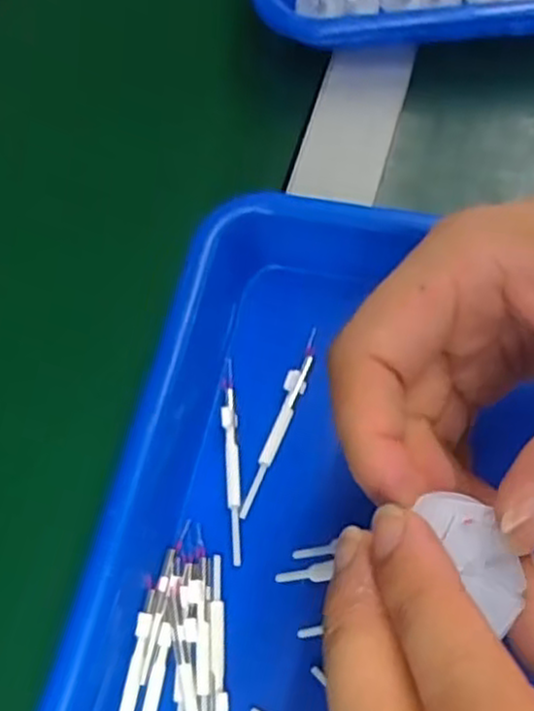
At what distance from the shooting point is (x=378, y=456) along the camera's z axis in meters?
0.180

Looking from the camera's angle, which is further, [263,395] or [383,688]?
[263,395]

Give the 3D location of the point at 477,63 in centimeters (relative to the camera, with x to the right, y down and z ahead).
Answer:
(10.4, -14.0, 37.9)

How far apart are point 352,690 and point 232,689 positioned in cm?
11.2

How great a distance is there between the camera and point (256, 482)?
0.903ft

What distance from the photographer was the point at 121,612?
254 mm

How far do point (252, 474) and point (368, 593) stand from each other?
124 mm

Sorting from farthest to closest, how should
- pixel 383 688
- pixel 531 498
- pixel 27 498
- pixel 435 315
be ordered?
pixel 27 498
pixel 435 315
pixel 531 498
pixel 383 688

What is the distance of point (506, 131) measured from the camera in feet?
1.151

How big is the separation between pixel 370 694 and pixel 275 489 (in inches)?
5.42

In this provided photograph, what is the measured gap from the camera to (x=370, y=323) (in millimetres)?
188

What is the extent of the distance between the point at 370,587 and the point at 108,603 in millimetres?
132

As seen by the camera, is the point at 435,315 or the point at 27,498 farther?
the point at 27,498

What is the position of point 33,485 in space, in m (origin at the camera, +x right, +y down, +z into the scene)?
(-0.260, 0.149, 0.830)

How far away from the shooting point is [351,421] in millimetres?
184

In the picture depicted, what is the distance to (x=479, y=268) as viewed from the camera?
0.188 m

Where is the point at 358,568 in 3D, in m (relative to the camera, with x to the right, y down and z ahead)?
(0.021, 0.049, 0.162)

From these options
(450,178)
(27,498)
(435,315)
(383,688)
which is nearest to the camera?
(383,688)

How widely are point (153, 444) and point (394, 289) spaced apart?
133mm

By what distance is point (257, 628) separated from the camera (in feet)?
0.832

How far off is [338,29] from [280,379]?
0.167m

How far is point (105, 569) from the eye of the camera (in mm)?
262

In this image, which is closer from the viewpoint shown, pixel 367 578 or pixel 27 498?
pixel 367 578
